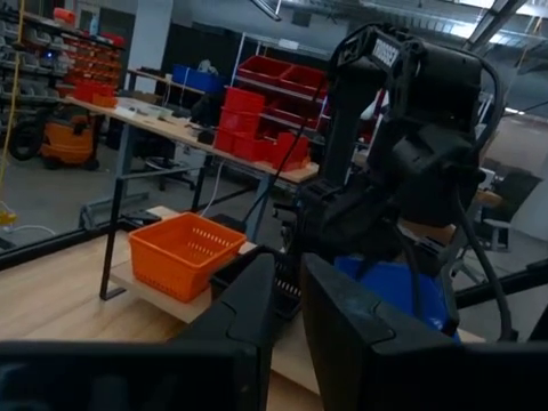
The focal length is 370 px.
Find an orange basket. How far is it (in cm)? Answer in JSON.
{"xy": [183, 247], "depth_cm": 60.0}
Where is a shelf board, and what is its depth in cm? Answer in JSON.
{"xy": [272, 87], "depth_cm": 360.3}
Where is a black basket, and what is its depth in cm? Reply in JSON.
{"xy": [222, 275], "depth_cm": 46.8}
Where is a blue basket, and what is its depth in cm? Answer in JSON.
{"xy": [206, 81], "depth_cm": 438.7}
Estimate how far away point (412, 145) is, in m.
0.330
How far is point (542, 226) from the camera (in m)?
4.344
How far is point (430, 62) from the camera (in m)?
0.333
